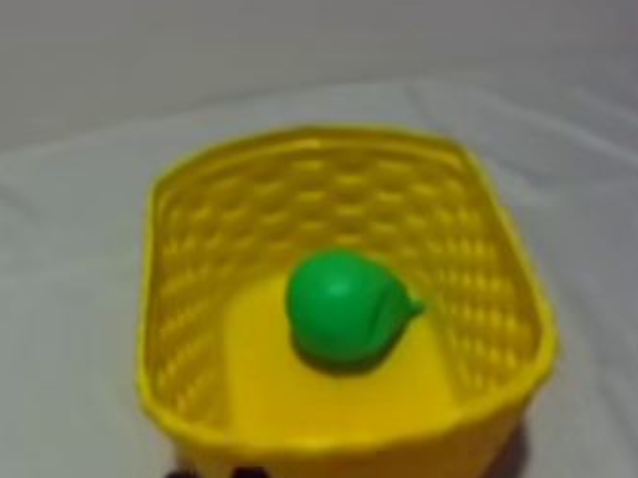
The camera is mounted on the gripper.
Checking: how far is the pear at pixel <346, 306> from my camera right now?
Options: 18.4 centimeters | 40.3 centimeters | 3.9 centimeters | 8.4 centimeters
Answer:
40.3 centimeters
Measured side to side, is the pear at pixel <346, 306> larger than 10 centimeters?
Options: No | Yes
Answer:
No
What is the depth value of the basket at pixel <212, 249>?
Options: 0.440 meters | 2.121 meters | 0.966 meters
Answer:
0.440 meters
